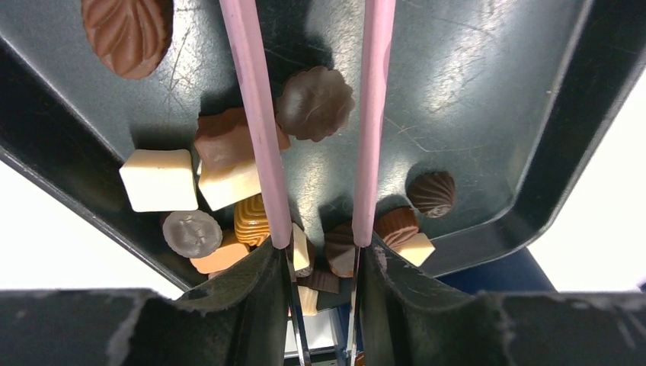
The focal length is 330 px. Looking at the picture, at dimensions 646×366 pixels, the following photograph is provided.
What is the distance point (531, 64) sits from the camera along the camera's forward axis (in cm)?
15.2

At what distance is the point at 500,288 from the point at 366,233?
19.7 cm

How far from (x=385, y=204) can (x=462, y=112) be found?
74 mm

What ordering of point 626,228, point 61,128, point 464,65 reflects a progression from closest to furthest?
point 61,128 → point 464,65 → point 626,228

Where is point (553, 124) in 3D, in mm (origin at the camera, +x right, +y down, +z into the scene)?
(124, -33, 179)

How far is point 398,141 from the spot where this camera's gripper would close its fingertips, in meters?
0.06

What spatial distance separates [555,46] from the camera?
5.83 inches

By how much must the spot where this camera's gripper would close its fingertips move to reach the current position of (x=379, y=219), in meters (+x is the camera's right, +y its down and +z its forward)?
(0.036, 0.005, 0.071)

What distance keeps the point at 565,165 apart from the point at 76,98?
0.24 metres

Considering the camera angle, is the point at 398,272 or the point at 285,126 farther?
the point at 285,126

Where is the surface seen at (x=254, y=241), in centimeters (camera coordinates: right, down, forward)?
(-4.1, 3.1, 18.0)

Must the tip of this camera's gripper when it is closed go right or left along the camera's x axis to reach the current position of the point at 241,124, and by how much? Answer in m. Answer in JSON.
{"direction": "left", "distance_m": 0.031}

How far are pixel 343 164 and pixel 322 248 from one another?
81 millimetres

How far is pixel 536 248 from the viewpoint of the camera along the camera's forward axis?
317 mm

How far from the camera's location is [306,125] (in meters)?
0.13

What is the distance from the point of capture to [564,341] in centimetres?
3.1

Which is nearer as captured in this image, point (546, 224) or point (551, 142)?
point (551, 142)

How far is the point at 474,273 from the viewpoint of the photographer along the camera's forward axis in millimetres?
264

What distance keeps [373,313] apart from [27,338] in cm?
6.5

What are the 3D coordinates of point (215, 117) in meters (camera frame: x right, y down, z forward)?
(-0.046, -0.027, 0.134)

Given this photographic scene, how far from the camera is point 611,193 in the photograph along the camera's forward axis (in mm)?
264

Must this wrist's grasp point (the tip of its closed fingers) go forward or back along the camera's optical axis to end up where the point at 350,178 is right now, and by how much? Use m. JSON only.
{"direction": "forward", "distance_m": 0.037}

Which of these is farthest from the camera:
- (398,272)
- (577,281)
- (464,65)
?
(577,281)

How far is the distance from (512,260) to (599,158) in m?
0.10

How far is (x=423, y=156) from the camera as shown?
18.5 cm

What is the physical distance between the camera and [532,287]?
10.00 inches

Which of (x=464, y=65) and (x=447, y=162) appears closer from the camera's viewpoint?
(x=464, y=65)
